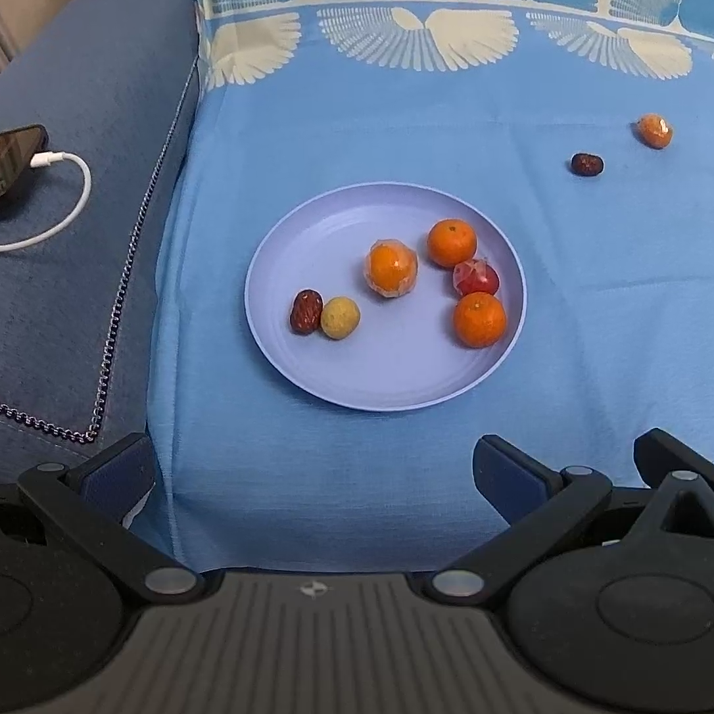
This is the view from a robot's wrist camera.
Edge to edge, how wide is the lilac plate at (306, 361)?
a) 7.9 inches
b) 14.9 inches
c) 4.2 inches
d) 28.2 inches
a

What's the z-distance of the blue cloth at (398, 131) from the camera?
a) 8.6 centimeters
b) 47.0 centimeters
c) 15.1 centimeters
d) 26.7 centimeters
b

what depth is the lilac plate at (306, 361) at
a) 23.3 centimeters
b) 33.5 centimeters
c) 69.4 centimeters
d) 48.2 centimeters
b

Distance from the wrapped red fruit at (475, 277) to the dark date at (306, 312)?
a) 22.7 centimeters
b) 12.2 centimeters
b

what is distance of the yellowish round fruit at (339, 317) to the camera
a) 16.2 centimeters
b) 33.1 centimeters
b

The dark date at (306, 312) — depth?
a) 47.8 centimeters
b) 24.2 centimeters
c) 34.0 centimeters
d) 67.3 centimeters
c

